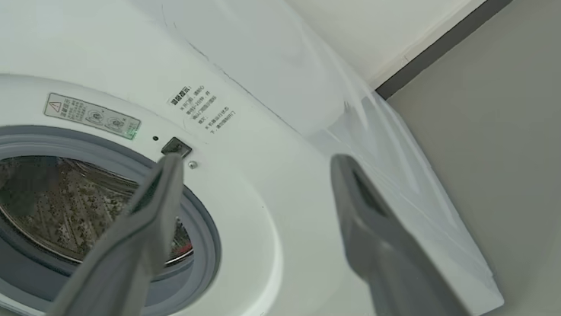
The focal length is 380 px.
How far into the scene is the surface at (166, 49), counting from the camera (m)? Around 0.269 m.
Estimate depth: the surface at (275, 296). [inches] Around 18.3 in.
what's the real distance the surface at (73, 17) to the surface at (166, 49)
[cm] Around 6.8 cm.
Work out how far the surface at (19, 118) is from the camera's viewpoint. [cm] Around 32.0 cm.
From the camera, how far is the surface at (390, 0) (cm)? Around 83.5 cm.
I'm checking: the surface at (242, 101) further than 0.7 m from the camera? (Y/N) N.
